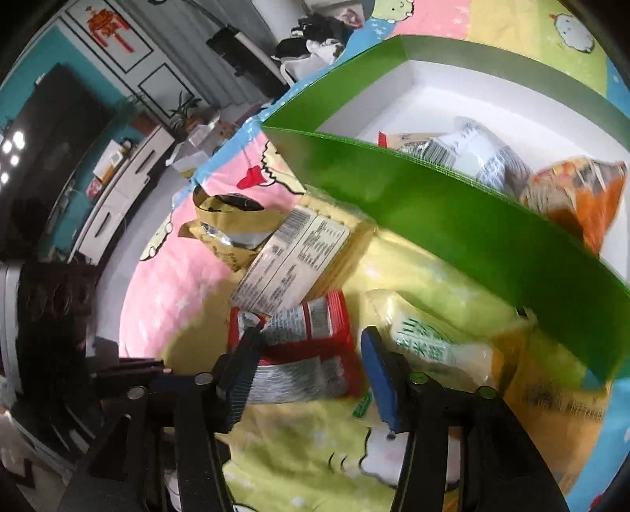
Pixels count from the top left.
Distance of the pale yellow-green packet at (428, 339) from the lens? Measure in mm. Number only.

98

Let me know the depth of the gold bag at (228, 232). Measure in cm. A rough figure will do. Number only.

15

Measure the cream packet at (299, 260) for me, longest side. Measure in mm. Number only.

85

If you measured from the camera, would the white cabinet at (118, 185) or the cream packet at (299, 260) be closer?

cream packet

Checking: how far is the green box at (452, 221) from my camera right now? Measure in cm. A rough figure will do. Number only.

9

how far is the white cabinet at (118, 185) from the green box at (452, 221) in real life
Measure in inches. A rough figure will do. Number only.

80

